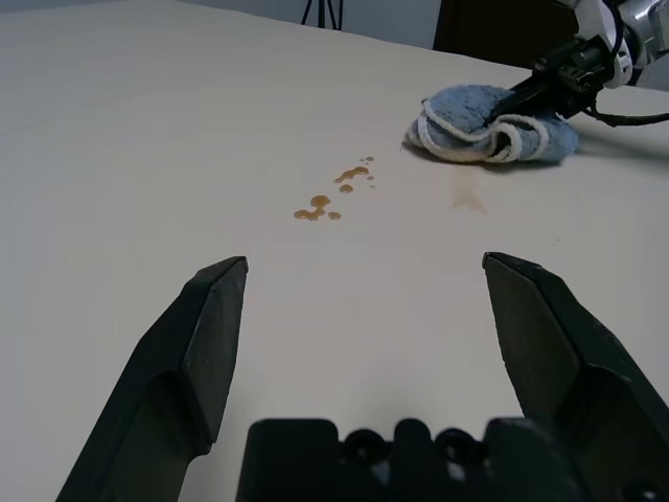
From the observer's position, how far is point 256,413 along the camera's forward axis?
18.7 centimetres

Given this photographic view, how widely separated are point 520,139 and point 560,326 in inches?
13.84

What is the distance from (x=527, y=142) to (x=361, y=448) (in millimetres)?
398

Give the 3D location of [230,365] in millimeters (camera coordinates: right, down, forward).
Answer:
(-27, 29, 106)

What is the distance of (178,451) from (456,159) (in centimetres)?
38.5

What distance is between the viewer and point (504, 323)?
11.0 cm

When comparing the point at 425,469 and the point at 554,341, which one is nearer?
the point at 425,469

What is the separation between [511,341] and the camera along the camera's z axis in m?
0.105

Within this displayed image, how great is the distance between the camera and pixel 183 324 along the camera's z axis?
0.287 feet

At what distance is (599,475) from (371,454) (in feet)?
0.149

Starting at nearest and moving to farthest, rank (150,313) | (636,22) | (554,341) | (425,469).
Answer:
(425,469) → (554,341) → (150,313) → (636,22)

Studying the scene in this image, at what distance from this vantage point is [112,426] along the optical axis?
0.220 ft

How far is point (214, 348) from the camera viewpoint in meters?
0.096

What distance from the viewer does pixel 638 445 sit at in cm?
6.8

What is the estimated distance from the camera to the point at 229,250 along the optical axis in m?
0.277

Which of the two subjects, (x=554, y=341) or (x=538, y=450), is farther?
(x=554, y=341)

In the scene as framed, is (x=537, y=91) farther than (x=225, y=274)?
Yes

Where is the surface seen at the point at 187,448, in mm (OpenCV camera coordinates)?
(-31, 41, 86)

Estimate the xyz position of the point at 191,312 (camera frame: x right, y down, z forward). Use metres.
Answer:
(-0.031, 0.013, 0.091)

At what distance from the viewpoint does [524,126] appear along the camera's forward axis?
40.0 centimetres

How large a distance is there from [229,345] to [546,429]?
7.4 centimetres

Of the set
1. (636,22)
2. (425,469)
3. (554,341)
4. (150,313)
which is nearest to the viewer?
(425,469)

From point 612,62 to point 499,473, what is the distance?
0.465 meters
